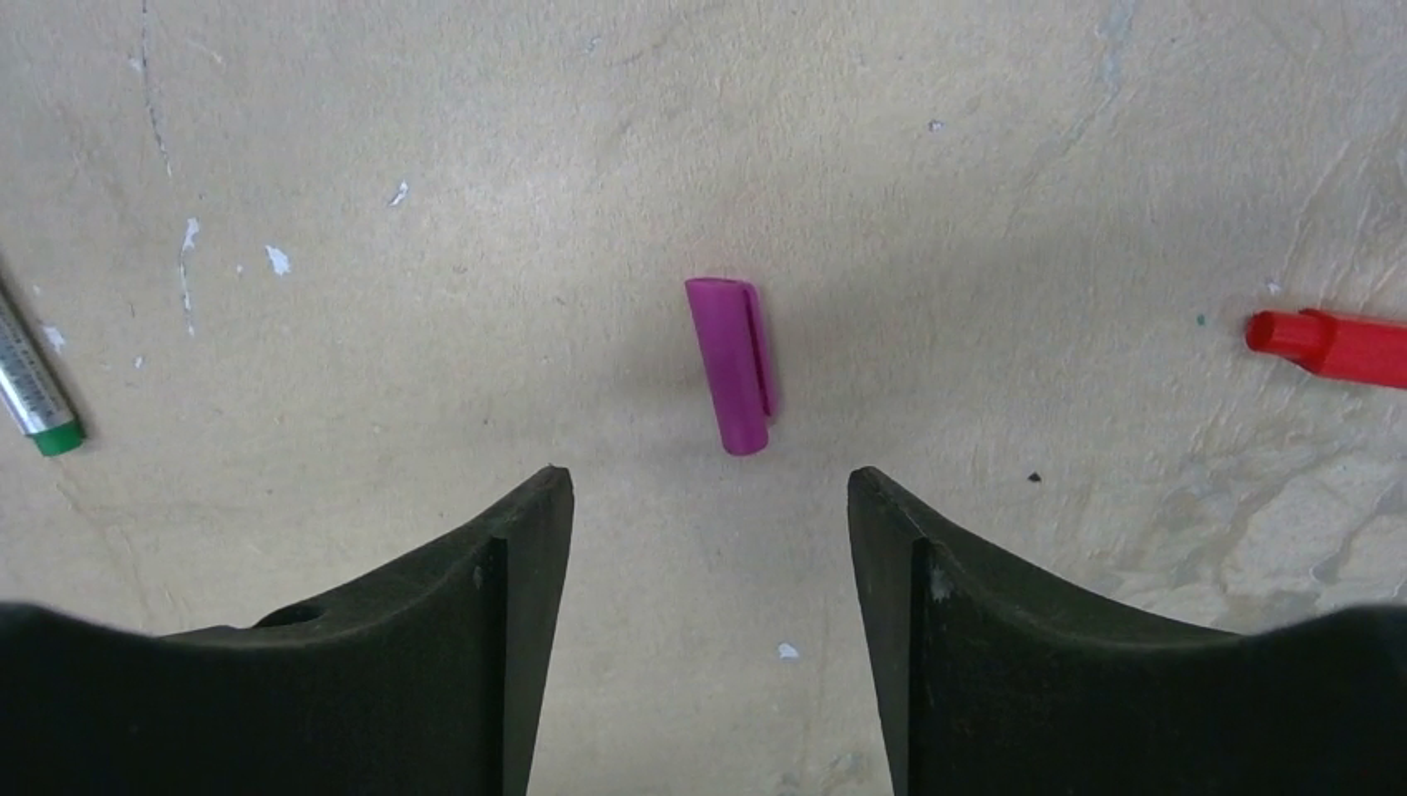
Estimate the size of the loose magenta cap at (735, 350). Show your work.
Actual size ≈ 4.3 cm
Endpoints: (719, 277), (759, 451)
Size in the image = √((759 − 719)² + (451 − 277)²) = 179 px
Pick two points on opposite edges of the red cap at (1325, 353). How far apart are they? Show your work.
Actual size ≈ 1.3 cm
Endpoints: (1322, 376), (1332, 314)
Size in the image = √((1332 − 1322)² + (376 − 314)²) = 63 px
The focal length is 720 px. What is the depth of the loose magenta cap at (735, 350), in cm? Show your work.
Distance from the camera = focal length × actual size ÷ size in the image = 720 × 4.3 ÷ 179 = 17.3 cm
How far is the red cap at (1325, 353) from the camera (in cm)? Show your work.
Distance from the camera = focal length × actual size ÷ size in the image = 720 × 1.3 ÷ 63 = 14.9 cm
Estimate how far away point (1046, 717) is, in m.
0.060
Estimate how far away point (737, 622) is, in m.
0.197
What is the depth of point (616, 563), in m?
0.194
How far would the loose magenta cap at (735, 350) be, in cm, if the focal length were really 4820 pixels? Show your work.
Distance from the camera = focal length × actual size ÷ size in the image = 4820 × 4.3 ÷ 179 = 115.8 cm
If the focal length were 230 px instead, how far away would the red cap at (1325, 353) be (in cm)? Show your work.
Distance from the camera = focal length × actual size ÷ size in the image = 230 × 1.3 ÷ 63 = 4.7 cm
